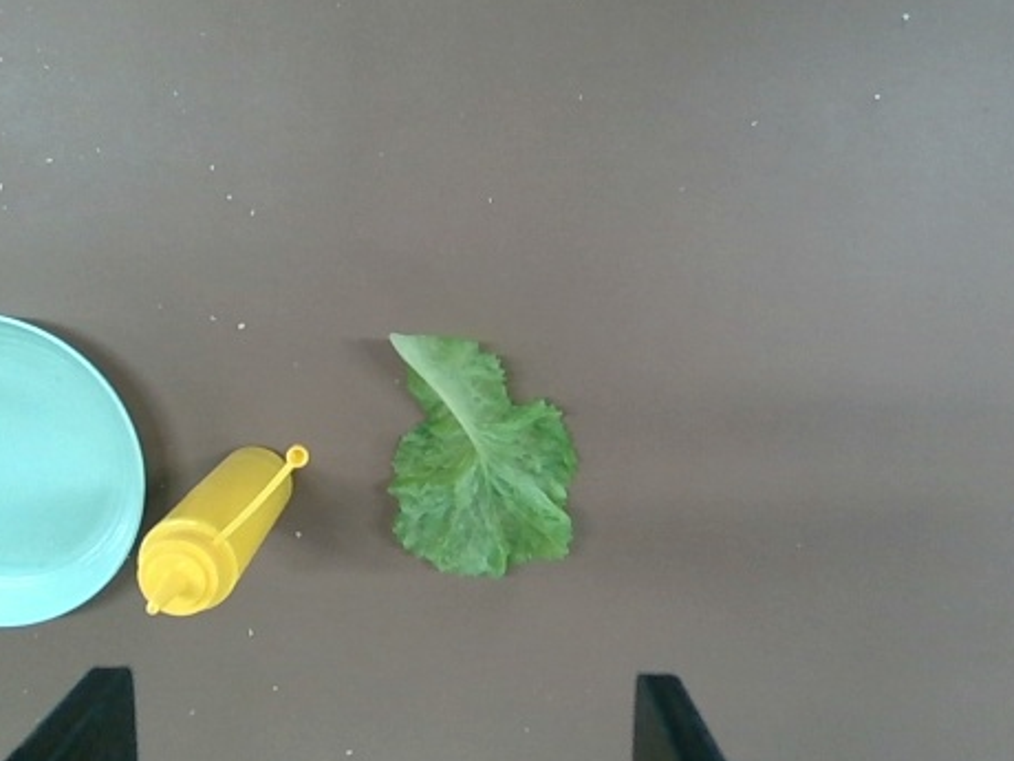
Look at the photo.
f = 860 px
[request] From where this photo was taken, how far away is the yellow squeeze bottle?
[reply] ~39.1 centimetres
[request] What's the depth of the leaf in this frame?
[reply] ~52.0 centimetres
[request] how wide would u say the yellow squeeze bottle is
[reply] ~4.4 centimetres
